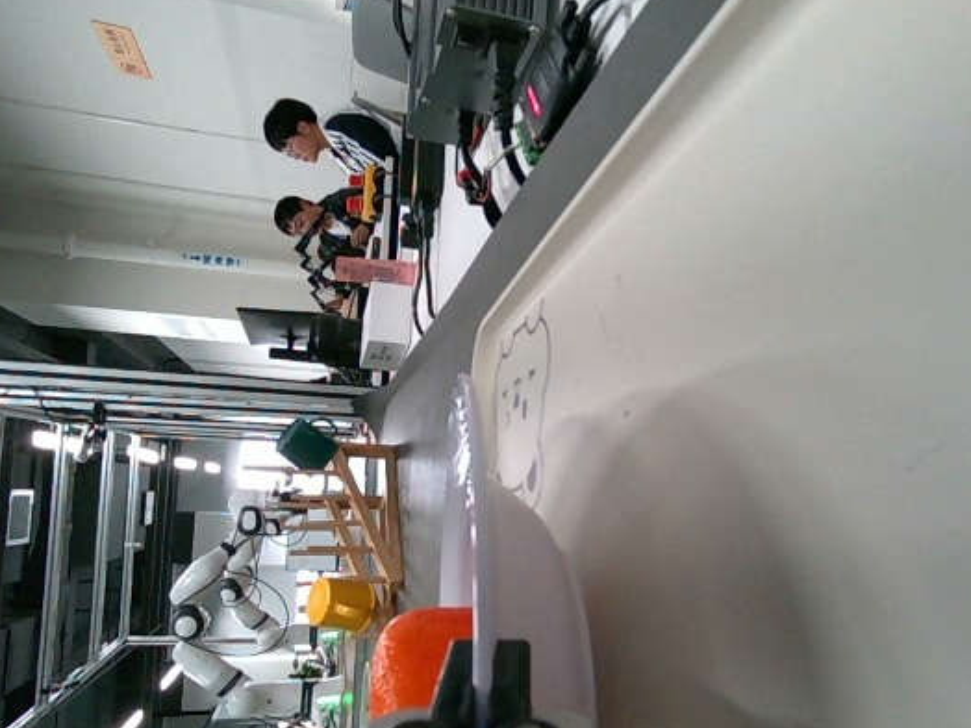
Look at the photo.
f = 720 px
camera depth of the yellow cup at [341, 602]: 0.941 m
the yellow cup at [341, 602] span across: 0.087 m
